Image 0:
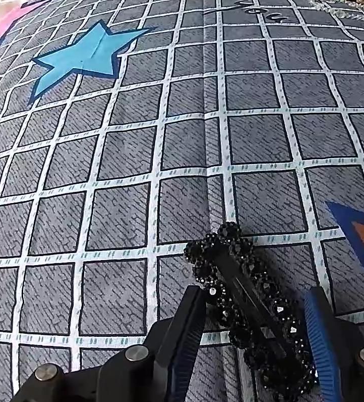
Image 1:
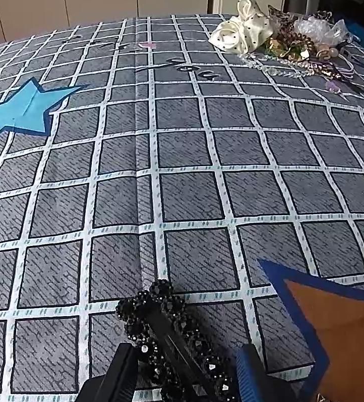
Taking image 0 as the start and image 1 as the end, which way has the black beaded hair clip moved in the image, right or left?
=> left
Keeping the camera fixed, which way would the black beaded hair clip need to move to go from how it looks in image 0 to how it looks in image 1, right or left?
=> left
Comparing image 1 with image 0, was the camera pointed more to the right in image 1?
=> yes
